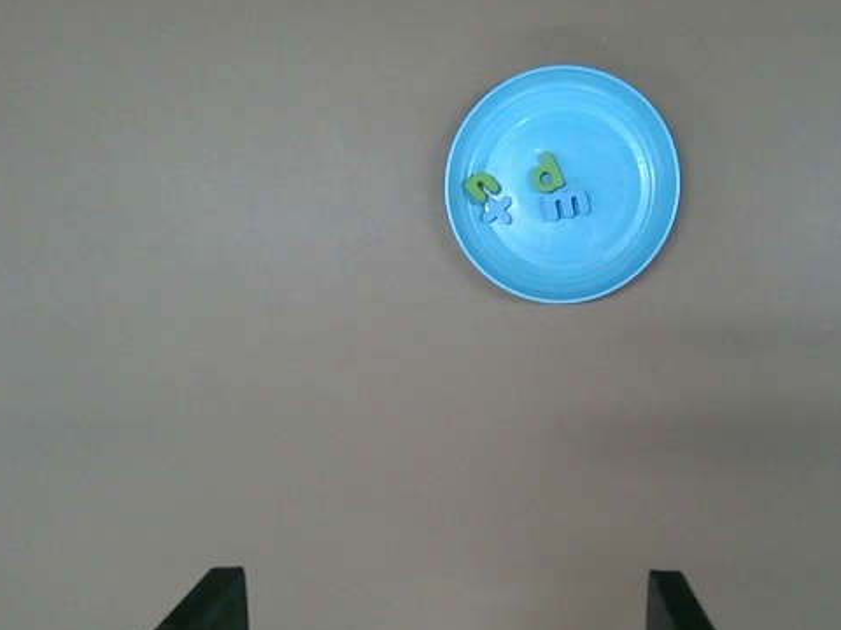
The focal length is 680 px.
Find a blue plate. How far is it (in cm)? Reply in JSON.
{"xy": [563, 186], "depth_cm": 59.5}
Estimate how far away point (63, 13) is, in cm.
60.8
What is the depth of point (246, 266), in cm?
62.8
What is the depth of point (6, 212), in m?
0.64
